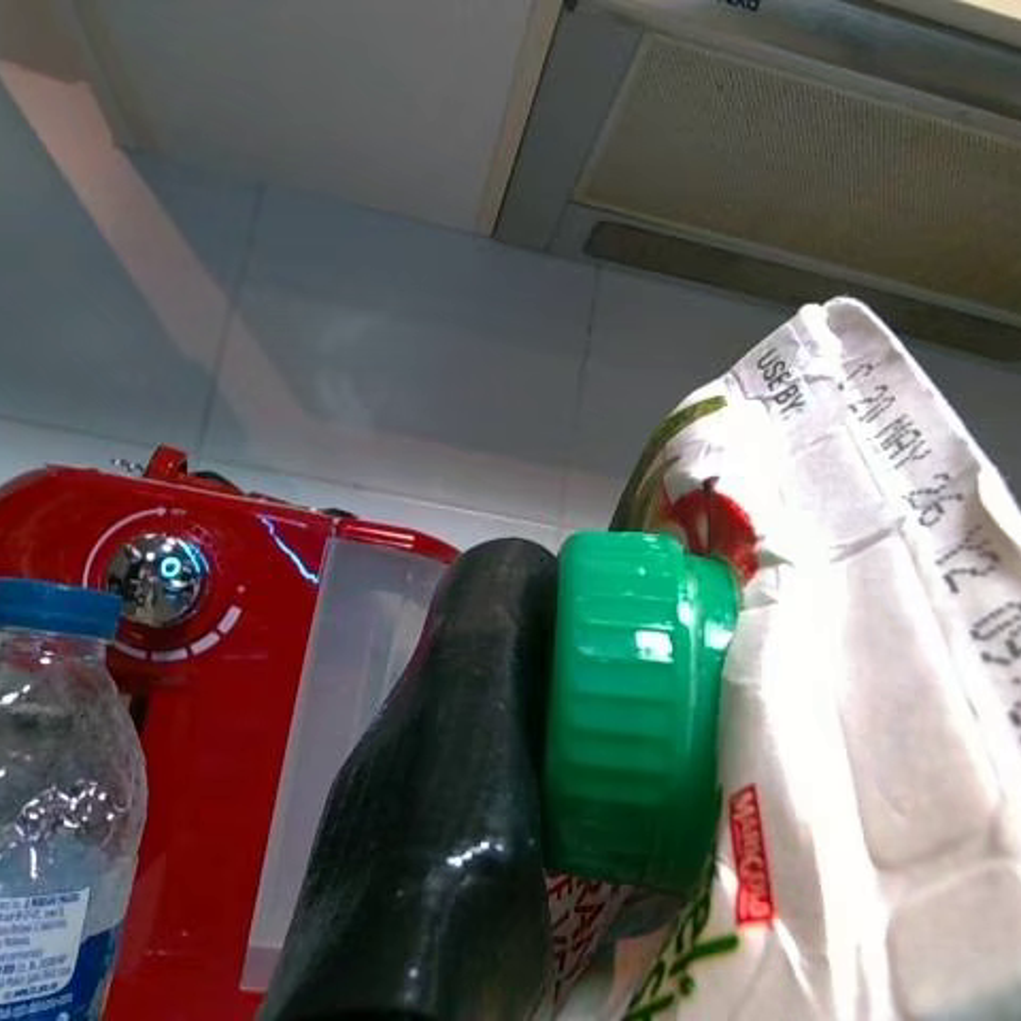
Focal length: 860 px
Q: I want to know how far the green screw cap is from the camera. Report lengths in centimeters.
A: 6.6cm.
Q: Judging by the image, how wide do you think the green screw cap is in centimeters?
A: 1.2cm.
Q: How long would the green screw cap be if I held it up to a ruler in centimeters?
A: 2.7cm.
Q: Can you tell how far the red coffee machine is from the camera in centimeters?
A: 40.3cm.
